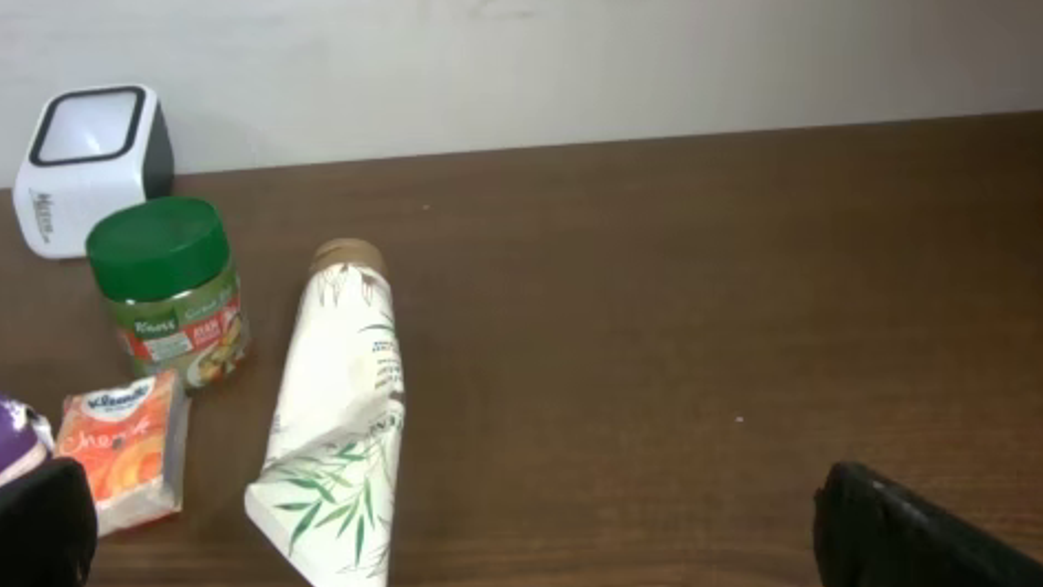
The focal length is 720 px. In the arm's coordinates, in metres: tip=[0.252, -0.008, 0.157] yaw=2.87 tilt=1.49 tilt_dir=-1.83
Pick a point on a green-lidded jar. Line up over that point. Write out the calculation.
Green-lidded jar: at (159, 250)
Where the gripper would land: below the image
Offset right in the image ≈ -0.146 m
Offset up in the image ≈ 0.226 m
Image right, in the arm's axes = (cos(yaw), sin(yaw)) = (cos(2.87), sin(2.87)) = (-0.963, 0.268)
Image up, in the arm's axes = (-sin(yaw), cos(yaw)) = (-0.268, -0.963)
Move = offset right × image right + offset up × image up = -0.146 × (-0.963, 0.268) + 0.226 × (-0.268, -0.963) = (0.080, -0.257) m
Target = tip + move = (0.252, -0.008) + (0.080, -0.257) = (0.332, -0.265) m
Distance to move = √(0.080² + (-0.257)²) = 0.269 m
Lined up before moving (within 0.02 m)? 0.269 ≥ 0.02, so no
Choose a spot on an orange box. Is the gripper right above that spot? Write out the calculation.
Orange box: at (126, 424)
Where the gripper would land: below the image
Offset right in the image ≈ -0.158 m
Offset up in the image ≈ 0.171 m
Image right, in the arm's axes = (cos(yaw), sin(yaw)) = (cos(2.87), sin(2.87)) = (-0.963, 0.268)
Image up, in the arm's axes = (-sin(yaw), cos(yaw)) = (-0.268, -0.963)
Move = offset right × image right + offset up × image up = -0.158 × (-0.963, 0.268) + 0.171 × (-0.268, -0.963) = (0.106, -0.207) m
Target = tip + move = (0.252, -0.008) + (0.106, -0.207) = (0.358, -0.215) m
Distance to move = √(0.106² + (-0.207)²) = 0.233 m
Lined up (within 0.02 m)? 0.233 ≥ 0.02, so no
